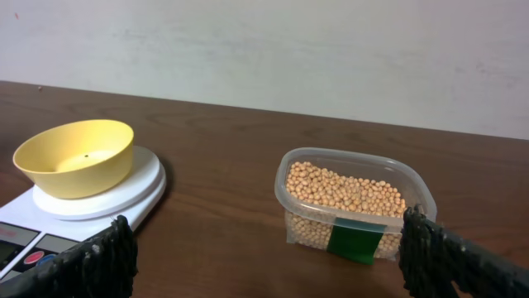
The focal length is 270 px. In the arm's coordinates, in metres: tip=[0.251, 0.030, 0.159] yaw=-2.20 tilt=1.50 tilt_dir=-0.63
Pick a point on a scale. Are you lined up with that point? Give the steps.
Scale: at (46, 223)
Going straight down, the gripper lands: below the image
Gap right in the image ≈ -0.222 m
Gap up in the image ≈ 0.139 m
Image right, in the arm's axes = (cos(yaw), sin(yaw)) = (cos(-2.20), sin(-2.20)) = (-0.589, -0.808)
Image up, in the arm's axes = (-sin(yaw), cos(yaw)) = (0.808, -0.589)
Move = gap right · image right + gap up · image up = -0.222 · (-0.589, -0.808) + 0.139 · (0.808, -0.589) = (0.243, 0.098) m
Goal = tip + move = (0.251, 0.030) + (0.243, 0.098) = (0.494, 0.128) m
Length of the move = √(0.243² + 0.098²) = 0.262 m
Lined up (within 0.02 m)? 0.262 ≥ 0.02, so no
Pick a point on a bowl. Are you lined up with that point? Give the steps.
Bowl: at (74, 158)
Going straight down, the gripper lands: below the image
Gap right in the image ≈ -0.233 m
Gap up in the image ≈ 0.219 m
Image right, in the arm's axes = (cos(yaw), sin(yaw)) = (cos(-2.20), sin(-2.20)) = (-0.589, -0.808)
Image up, in the arm's axes = (-sin(yaw), cos(yaw)) = (0.808, -0.589)
Move = gap right · image right + gap up · image up = -0.233 · (-0.589, -0.808) + 0.219 · (0.808, -0.589) = (0.314, 0.059) m
Goal = tip + move = (0.251, 0.030) + (0.314, 0.059) = (0.565, 0.089) m
Length of the move = √(0.314² + 0.059²) = 0.319 m
Lined up (within 0.02 m)? 0.319 ≥ 0.02, so no
